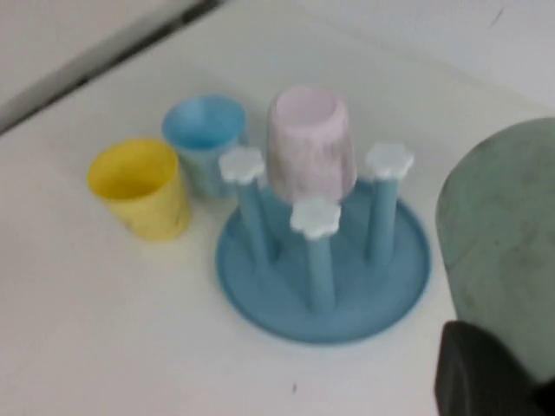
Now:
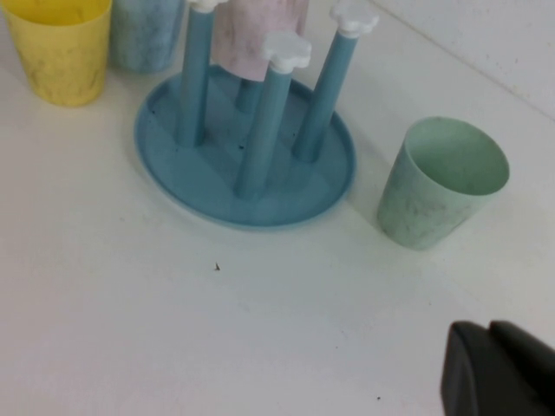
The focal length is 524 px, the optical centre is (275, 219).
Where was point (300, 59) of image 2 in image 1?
[328, 226]
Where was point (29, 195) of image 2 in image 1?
[135, 338]
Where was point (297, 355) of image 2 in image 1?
out of view
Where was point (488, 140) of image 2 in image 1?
out of view
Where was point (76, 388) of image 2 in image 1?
out of view
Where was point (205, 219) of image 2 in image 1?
[282, 343]
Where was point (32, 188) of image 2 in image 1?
[137, 330]
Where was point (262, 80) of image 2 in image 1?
hidden
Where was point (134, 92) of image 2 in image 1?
[216, 215]
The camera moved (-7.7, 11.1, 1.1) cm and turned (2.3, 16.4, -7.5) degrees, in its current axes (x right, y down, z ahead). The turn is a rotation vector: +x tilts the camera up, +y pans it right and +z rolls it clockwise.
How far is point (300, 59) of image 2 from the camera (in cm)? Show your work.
Match in image 1: (328, 226)
Lens distortion: small
Without the rotation = (328, 226) rotated by (-2.3, -16.4, 7.5) degrees = (174, 244)
Shift in y = 244 - 59 = 185 px
Pixels from centre = 244 - 219 = 25 px
Depth = (focal length × move down - pixels from centre × move ahead) / shift = (524 × 11.1 - 25 × 1.1) / 185 = (5816.4 - 27.5) / 185 = 5788.9 / 185 = 31.3 cm
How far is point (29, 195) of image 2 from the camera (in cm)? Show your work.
Match in image 1: (135, 338)
Lens distortion: small
Without the rotation = (135, 338) rotated by (-2.3, -16.4, 7.5) degrees = (-66, 345)
Shift in y = 345 - 195 = 150 px
Pixels from centre = 345 - 219 = 126 px
Depth = (focal length × move down - pixels from centre × move ahead) / shift = (524 × 11.1 - 126 × 1.1) / 150 = (5816.4 - 138.6) / 150 = 5677.8 / 150 = 37.9 cm
